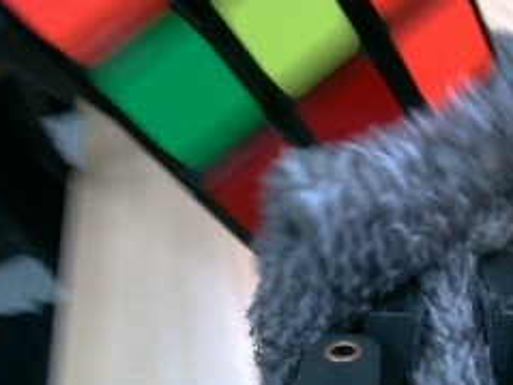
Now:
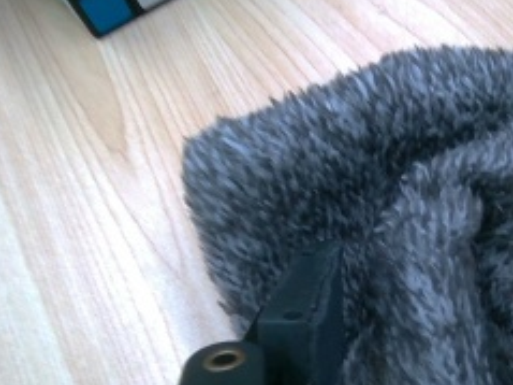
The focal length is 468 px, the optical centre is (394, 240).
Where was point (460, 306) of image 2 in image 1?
moved
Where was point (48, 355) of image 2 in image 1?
out of view
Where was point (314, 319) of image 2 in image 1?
on the gripper
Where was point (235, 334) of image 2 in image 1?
out of view
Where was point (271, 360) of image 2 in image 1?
on the gripper
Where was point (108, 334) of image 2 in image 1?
out of view
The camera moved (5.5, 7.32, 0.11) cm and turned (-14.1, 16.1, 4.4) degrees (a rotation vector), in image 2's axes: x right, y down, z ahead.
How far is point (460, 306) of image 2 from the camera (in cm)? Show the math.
Match in image 1: it moved, so can't triangulate
Estimated depth: about 9.5 cm
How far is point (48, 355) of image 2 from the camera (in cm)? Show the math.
Match in image 1: out of view, so can't triangulate
Estimated depth: about 13.4 cm
